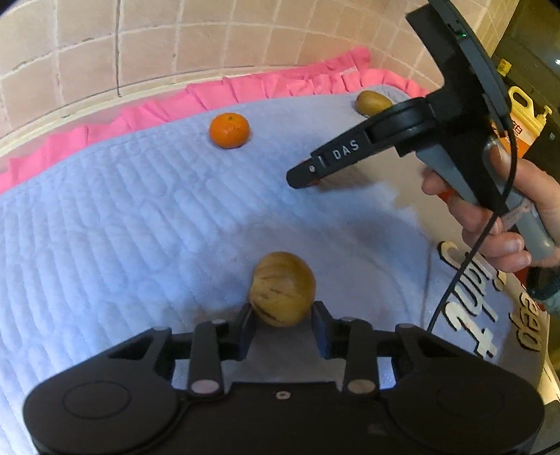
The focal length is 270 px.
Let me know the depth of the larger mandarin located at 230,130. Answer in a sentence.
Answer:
The larger mandarin located at 230,130 sits about 0.252 m away.
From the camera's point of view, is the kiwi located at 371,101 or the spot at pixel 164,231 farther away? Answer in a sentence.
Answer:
The farther one is the kiwi located at 371,101.
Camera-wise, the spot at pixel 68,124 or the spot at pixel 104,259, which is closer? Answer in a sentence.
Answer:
Pretty sure it's the spot at pixel 104,259.
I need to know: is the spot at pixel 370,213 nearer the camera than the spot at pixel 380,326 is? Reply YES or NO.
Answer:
NO
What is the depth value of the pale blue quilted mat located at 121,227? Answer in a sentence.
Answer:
The pale blue quilted mat located at 121,227 sits about 0.176 m away.
